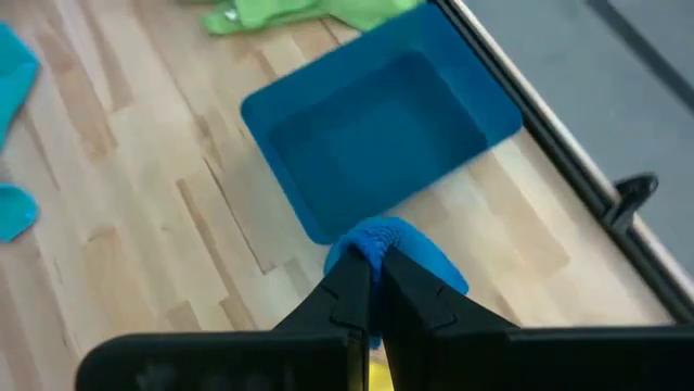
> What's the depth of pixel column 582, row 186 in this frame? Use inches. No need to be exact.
16
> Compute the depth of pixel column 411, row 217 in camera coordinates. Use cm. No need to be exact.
41
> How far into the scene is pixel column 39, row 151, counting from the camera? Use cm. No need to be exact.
45
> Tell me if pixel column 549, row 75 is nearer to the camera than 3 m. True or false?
true
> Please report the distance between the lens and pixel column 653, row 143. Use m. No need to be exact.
1.30
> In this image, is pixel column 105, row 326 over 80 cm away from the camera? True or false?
false
